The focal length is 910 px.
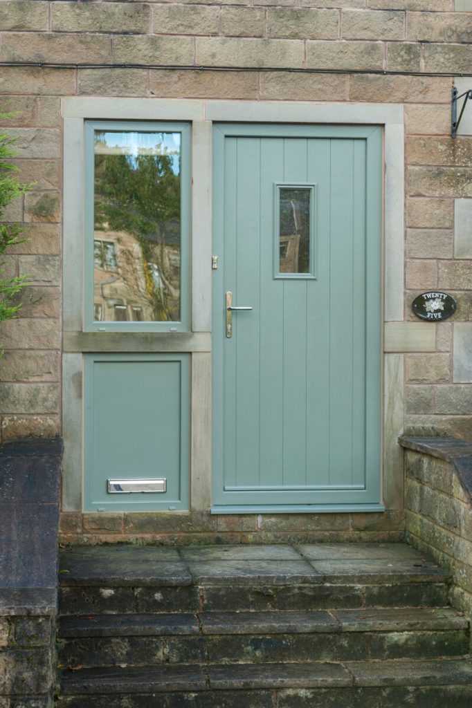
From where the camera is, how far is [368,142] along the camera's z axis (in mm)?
5793

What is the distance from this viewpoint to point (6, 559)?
3.98m

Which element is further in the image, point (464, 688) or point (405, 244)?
point (405, 244)

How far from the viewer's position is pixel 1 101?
18.2 feet

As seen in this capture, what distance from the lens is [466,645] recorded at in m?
4.71

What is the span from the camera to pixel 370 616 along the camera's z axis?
15.6 ft

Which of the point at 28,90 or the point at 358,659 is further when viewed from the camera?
the point at 28,90

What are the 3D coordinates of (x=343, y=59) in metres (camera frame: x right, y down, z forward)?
(0.67, -1.85, 5.73)

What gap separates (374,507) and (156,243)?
215cm

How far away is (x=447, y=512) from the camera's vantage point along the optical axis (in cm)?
506

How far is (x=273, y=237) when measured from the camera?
5.78 m

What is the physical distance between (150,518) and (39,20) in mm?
3122

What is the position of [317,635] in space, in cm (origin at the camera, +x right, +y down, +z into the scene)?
(41, 142, 461)

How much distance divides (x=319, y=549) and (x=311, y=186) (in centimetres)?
227

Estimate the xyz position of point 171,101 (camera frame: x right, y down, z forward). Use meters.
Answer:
(-0.39, -1.55, 5.63)

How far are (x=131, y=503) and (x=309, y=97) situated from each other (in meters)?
2.77

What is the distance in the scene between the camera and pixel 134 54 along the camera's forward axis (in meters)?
5.61

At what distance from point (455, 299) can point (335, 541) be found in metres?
1.72

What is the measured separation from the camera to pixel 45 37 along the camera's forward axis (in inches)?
219

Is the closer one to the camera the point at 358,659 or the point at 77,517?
the point at 358,659

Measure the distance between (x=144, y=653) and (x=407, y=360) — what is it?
8.10 feet
